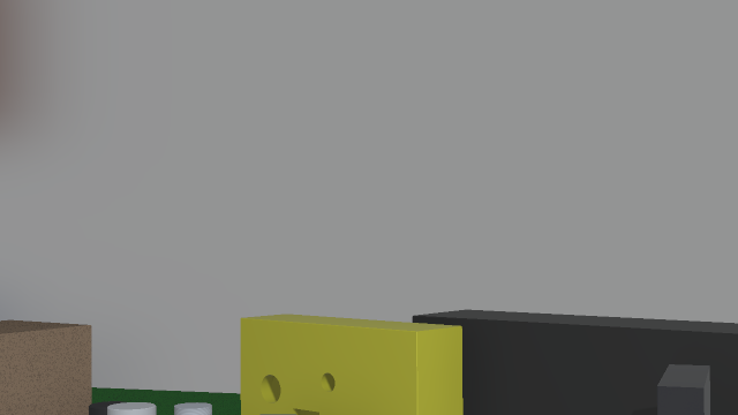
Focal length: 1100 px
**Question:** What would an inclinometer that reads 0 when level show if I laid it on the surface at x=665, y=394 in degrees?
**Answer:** 90°

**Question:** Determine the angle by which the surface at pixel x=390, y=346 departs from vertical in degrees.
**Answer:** 0°

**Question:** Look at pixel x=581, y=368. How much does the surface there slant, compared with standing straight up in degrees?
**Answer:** 0°

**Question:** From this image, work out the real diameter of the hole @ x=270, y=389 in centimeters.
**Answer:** 2.1 centimetres

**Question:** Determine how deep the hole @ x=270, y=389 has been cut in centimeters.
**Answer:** 1.1 centimetres

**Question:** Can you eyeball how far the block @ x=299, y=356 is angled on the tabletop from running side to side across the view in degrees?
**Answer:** 42°

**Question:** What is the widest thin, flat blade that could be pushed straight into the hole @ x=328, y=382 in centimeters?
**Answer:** 1.3 centimetres

